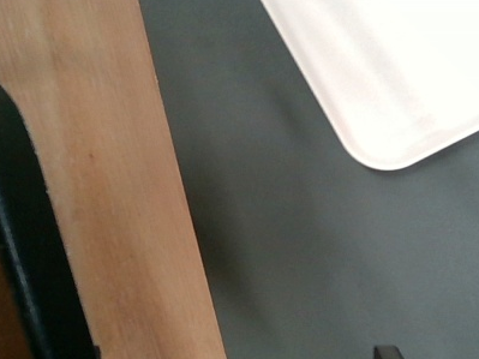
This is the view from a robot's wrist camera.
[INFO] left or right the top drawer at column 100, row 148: left
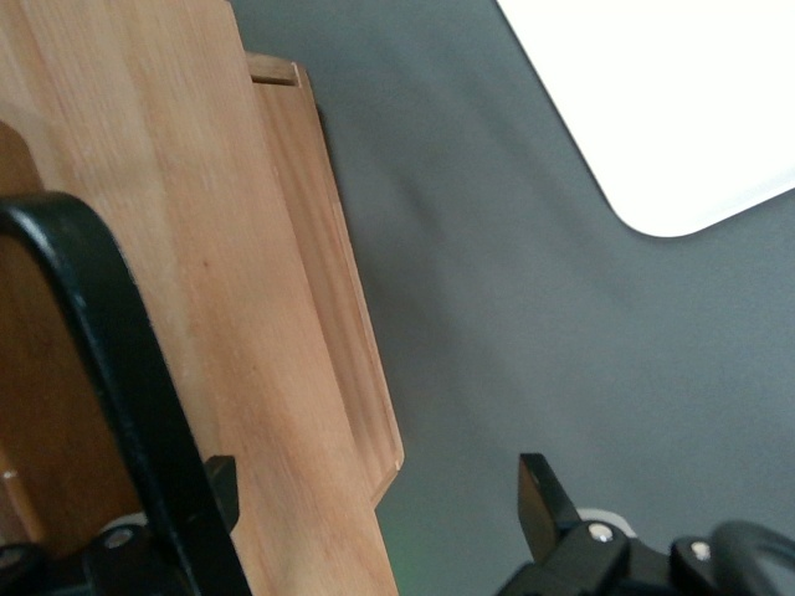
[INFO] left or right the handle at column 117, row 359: left
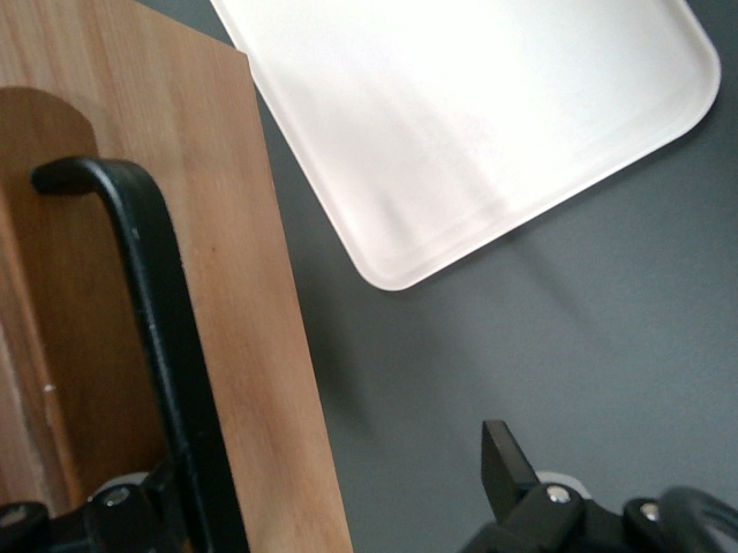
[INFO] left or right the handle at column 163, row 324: left
